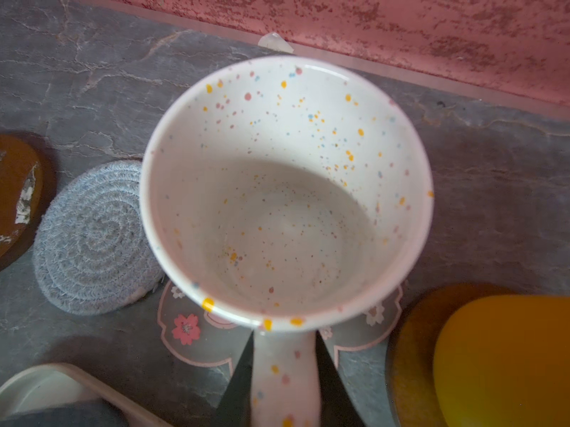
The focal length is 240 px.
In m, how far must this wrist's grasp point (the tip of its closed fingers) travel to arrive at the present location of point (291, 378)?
0.036

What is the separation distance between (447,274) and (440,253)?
0.013 m

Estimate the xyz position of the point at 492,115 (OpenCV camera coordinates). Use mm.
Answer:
(164, -73, 192)

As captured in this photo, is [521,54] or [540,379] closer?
[540,379]

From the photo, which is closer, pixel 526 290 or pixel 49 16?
pixel 526 290

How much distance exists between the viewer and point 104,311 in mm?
155

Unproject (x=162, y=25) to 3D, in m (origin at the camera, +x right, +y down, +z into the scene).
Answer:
(-0.122, -0.175, 0.233)

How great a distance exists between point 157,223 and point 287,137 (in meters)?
0.066

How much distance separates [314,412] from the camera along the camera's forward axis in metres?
0.059

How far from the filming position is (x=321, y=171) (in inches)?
4.78

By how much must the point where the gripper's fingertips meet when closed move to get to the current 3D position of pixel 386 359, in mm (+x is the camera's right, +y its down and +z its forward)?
(62, 32, 49)

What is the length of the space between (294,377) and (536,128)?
0.249m

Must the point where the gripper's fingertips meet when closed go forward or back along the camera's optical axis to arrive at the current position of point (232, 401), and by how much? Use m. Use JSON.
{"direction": "back", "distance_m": 0.038}

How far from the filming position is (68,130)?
20.3cm

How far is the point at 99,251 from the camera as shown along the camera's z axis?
16.5 cm

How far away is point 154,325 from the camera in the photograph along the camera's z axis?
157 millimetres

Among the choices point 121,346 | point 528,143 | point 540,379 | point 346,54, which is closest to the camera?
point 540,379

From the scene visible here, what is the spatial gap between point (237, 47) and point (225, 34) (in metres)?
0.040

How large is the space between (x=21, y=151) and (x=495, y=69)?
0.393 meters

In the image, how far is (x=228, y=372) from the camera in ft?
0.483

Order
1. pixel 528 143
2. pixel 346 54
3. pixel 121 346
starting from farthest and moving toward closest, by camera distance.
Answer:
pixel 346 54 → pixel 528 143 → pixel 121 346

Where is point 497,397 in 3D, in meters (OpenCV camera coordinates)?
(0.076, 0.061, 0.088)

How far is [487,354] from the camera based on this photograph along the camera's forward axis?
97mm

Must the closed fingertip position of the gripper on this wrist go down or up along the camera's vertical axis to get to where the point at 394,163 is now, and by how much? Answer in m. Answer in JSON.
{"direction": "up", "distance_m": 0.066}

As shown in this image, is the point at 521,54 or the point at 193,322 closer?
the point at 193,322

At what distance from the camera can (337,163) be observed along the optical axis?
112 millimetres

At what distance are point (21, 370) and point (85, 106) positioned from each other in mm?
193
